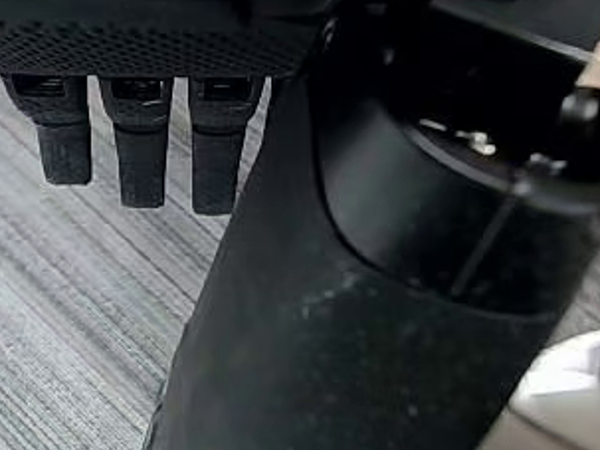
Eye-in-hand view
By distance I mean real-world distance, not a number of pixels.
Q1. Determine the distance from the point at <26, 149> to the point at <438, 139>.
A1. about 57.0 cm

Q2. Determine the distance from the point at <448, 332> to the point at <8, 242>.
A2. about 55.4 cm

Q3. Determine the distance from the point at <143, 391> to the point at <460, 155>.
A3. about 53.0 cm

